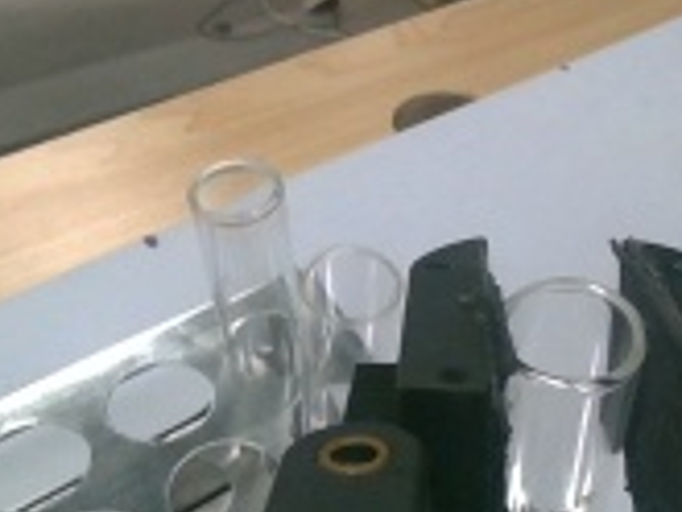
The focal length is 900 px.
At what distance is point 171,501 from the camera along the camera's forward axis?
147mm

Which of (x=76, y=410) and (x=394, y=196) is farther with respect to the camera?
(x=394, y=196)

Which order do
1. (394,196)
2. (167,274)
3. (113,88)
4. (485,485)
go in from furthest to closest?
(113,88)
(394,196)
(167,274)
(485,485)

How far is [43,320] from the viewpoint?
0.282m

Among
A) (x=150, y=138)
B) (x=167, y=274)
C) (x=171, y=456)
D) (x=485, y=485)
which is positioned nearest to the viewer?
(x=485, y=485)

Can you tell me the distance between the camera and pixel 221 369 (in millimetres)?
167

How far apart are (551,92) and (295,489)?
337 millimetres

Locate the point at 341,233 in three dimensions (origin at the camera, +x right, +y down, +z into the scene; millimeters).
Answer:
(1, -8, 314)

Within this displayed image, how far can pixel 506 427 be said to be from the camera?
0.270 ft

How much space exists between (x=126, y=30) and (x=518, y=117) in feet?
5.162

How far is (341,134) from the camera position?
0.391 metres

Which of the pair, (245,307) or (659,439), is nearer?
(659,439)

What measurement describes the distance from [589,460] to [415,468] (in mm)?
23

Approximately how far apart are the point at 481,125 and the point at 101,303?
16.5 centimetres

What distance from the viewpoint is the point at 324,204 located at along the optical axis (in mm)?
325

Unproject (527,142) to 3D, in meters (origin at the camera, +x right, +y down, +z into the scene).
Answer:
(0.075, -0.045, 0.352)

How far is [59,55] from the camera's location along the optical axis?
5.728 ft

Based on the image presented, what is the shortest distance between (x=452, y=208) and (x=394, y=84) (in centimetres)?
11.9

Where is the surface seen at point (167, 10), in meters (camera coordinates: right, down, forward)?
(-0.339, -0.492, 1.886)

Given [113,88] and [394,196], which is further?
[113,88]

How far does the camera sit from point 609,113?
36.9cm

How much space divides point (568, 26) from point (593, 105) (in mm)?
107

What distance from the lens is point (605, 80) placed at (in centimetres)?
38.8
